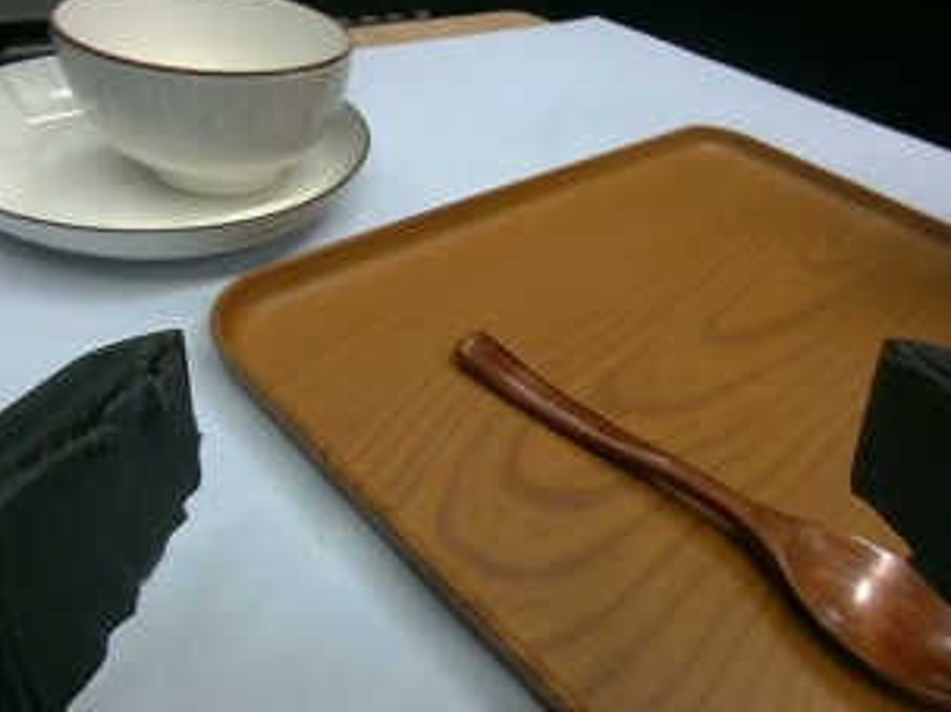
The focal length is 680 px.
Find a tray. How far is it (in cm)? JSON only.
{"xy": [695, 277], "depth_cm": 31.6}
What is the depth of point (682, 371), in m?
0.260
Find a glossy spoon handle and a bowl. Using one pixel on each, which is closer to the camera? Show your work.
Glossy spoon handle: pixel (497, 368), depth ~ 23.6 cm
Bowl: pixel (155, 39), depth ~ 30.3 cm
Comparison: 23.6 < 30.3
Closer to the camera: glossy spoon handle
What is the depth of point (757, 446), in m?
0.234
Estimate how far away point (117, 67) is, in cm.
23.3
